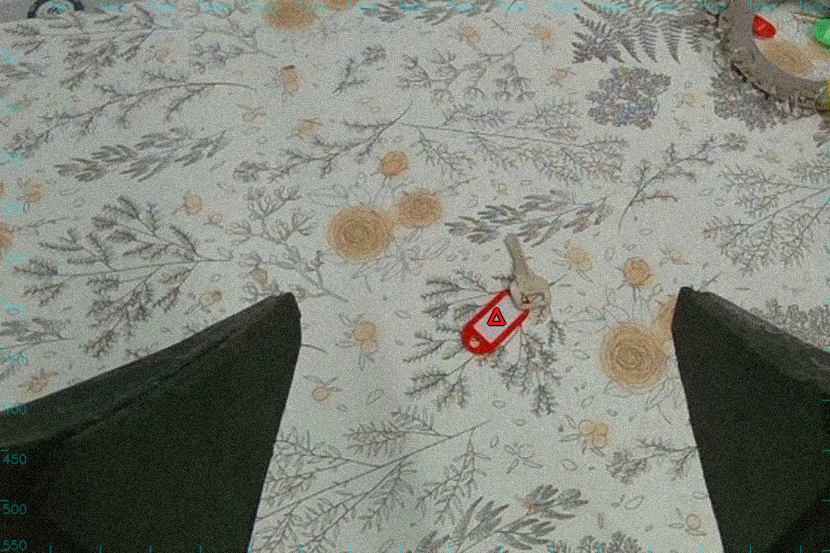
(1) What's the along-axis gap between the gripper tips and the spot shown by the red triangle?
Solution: approx. 0.132 m
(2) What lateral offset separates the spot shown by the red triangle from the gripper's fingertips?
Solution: right by 0.003 m
